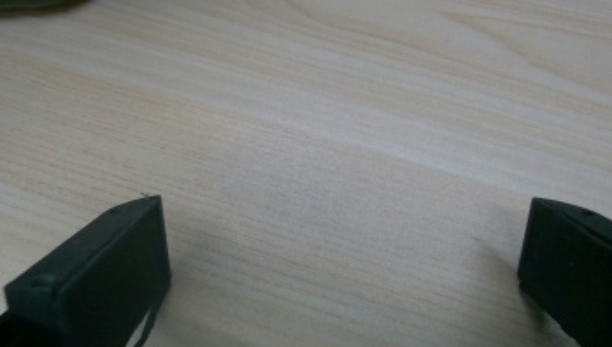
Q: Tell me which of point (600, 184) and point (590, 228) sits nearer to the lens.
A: The closer one is point (590, 228).
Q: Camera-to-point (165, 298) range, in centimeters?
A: Close to 9.5 cm.
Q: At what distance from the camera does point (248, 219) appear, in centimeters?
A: Around 10.6 cm.
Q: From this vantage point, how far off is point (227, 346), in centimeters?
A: Looks like 8.9 cm.
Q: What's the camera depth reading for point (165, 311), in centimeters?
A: I'd say 9.3 cm.
